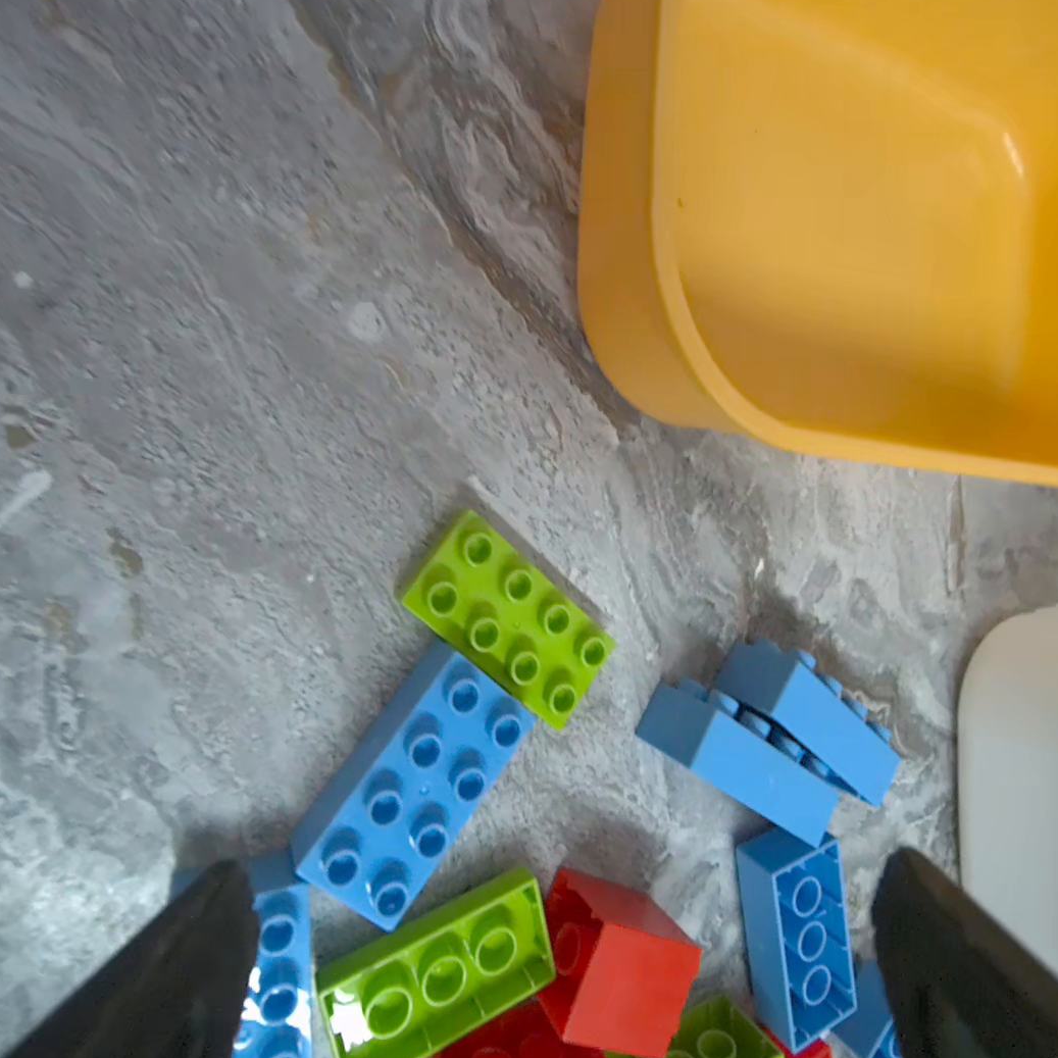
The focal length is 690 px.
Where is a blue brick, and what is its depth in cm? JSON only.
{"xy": [382, 825], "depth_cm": 17.6}
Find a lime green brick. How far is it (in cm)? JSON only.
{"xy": [484, 596], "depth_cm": 19.9}
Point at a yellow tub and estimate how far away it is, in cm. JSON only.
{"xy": [899, 133], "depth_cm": 27.1}
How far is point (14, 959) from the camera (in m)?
0.161
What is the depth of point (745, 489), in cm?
25.0
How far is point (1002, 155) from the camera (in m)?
0.297
